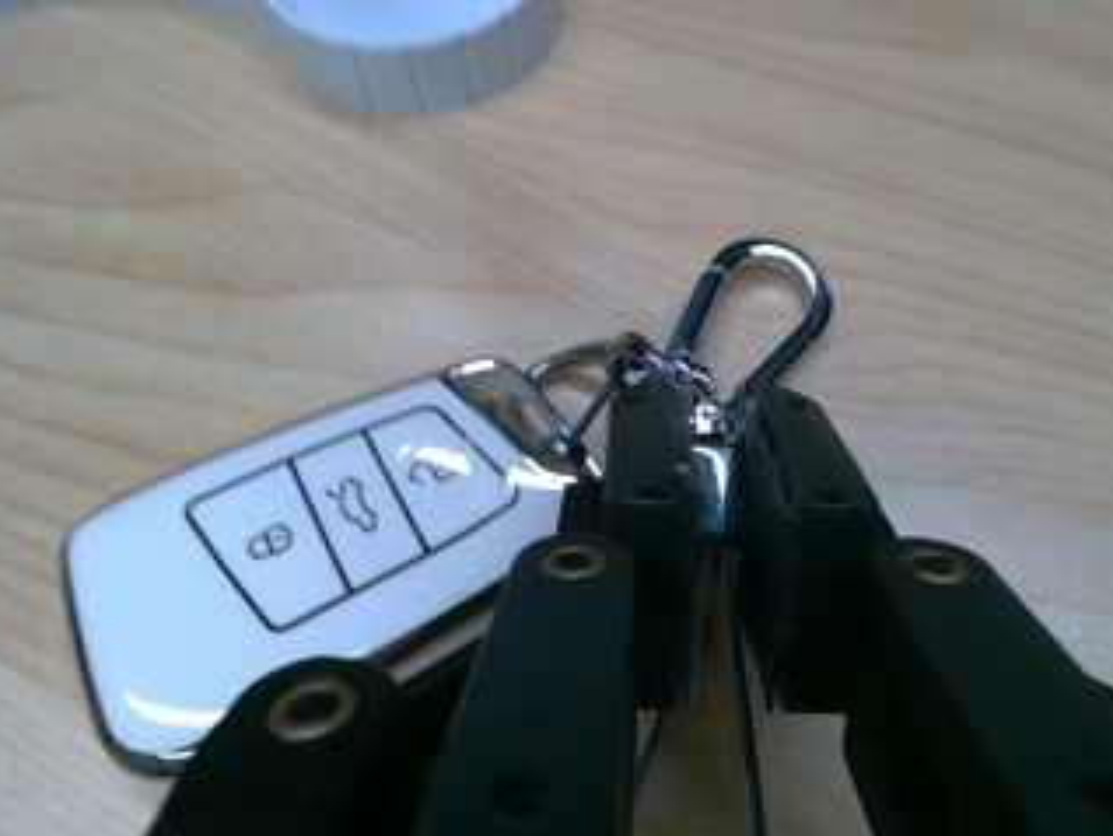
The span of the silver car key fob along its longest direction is 0.062 m.
